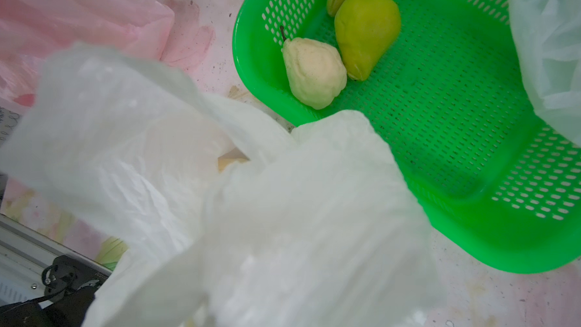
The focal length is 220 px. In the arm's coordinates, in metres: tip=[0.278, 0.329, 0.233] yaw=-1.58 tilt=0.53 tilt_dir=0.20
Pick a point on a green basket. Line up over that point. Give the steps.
Green basket: pixel (510, 189)
Where the gripper would land: (318, 201)
Gap right in the picture ≈ 0.222 m
Gap up in the picture ≈ 0.023 m
Picture right, in the arm's axes = (cos(yaw), sin(yaw)) = (cos(-1.58), sin(-1.58)) = (-0.009, -1.000)
Picture up, in the arm's axes = (-sin(yaw), cos(yaw)) = (1.000, -0.009)
Move = gap right · picture right + gap up · picture up = 0.222 · (-0.009, -1.000) + 0.023 · (1.000, -0.009) = (0.021, -0.222) m
Target = tip + move = (0.278, 0.329) + (0.021, -0.222) = (0.299, 0.107) m
Distance to move = √(0.021² + (-0.222)²) = 0.223 m
Lined up before moving (within 0.02 m)? 0.223 ≥ 0.02, so no
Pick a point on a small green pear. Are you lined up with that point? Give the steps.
Small green pear: pixel (367, 20)
Where the gripper would land: (318, 201)
Gap right in the picture ≈ 0.054 m
Gap up in the picture ≈ 0.191 m
Picture right, in the arm's axes = (cos(yaw), sin(yaw)) = (cos(-1.58), sin(-1.58)) = (-0.009, -1.000)
Picture up, in the arm's axes = (-sin(yaw), cos(yaw)) = (1.000, -0.009)
Move = gap right · picture right + gap up · picture up = 0.054 · (-0.009, -1.000) + 0.191 · (1.000, -0.009) = (0.191, -0.056) m
Target = tip + move = (0.278, 0.329) + (0.191, -0.056) = (0.469, 0.273) m
Distance to move = √(0.191² + (-0.056)²) = 0.199 m
Lined up (within 0.02 m)? 0.199 ≥ 0.02, so no
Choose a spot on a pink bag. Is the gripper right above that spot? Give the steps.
Pink bag: pixel (54, 6)
Where the gripper would land: (318, 201)
Gap right in the picture ≈ -0.257 m
Gap up in the picture ≈ 0.192 m
Picture right, in the arm's axes = (cos(yaw), sin(yaw)) = (cos(-1.58), sin(-1.58)) = (-0.009, -1.000)
Picture up, in the arm's axes = (-sin(yaw), cos(yaw)) = (1.000, -0.009)
Move = gap right · picture right + gap up · picture up = -0.257 · (-0.009, -1.000) + 0.192 · (1.000, -0.009) = (0.194, 0.255) m
Target = tip + move = (0.278, 0.329) + (0.194, 0.255) = (0.472, 0.584) m
Distance to move = √(0.194² + 0.255²) = 0.320 m
Lined up (within 0.02 m)? 0.320 ≥ 0.02, so no
